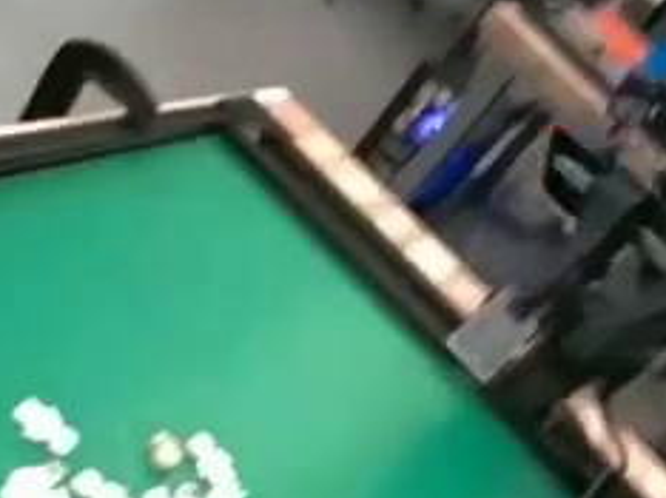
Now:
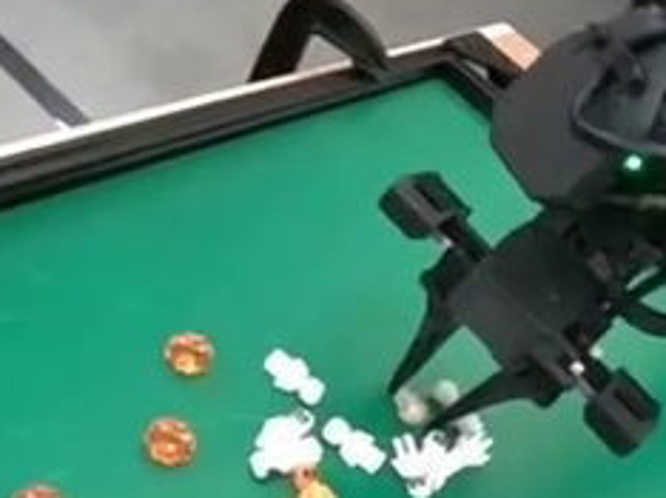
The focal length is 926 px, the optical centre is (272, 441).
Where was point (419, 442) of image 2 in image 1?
[172, 494]
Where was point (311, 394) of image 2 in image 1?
[63, 444]
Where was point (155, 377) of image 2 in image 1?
out of view
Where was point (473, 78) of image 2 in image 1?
[244, 140]
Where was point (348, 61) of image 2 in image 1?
[122, 110]
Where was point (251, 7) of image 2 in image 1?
[42, 39]
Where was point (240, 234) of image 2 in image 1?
out of view
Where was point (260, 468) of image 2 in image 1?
out of view
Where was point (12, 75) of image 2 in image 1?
out of view
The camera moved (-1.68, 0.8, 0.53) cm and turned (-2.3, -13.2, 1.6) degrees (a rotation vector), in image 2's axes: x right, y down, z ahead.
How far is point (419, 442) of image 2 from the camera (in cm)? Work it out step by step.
In image 1: (172, 494)
Lens distortion: small
With the camera's turn undone = (172, 494) rotated by (2.3, 13.2, -1.6) degrees = (387, 456)
Shift in x = 387 - 419 = -32 px
Pixels from centre = 387 - 272 = 115 px
Depth = (focal length * move right - pixels from centre * move ahead) / shift = (926 * (-1.68) - 115 * 0.53) / (-32) = (-1555.68 - 60.95) / (-32) = -1616.63 / (-32) = 50.5 cm
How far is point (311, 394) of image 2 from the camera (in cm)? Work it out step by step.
In image 1: (63, 444)
Lens distortion: small
With the camera's turn undone = (63, 444) rotated by (2.3, 13.2, -1.6) degrees = (279, 410)
Shift in x = 279 - 311 = -32 px
Pixels from centre = 279 - 272 = 7 px
Depth = (focal length * move right - pixels from centre * move ahead) / shift = (926 * (-1.68) - 7 * 0.53) / (-32) = (-1555.68 - 3.71) / (-32) = -1559.39 / (-32) = 48.7 cm
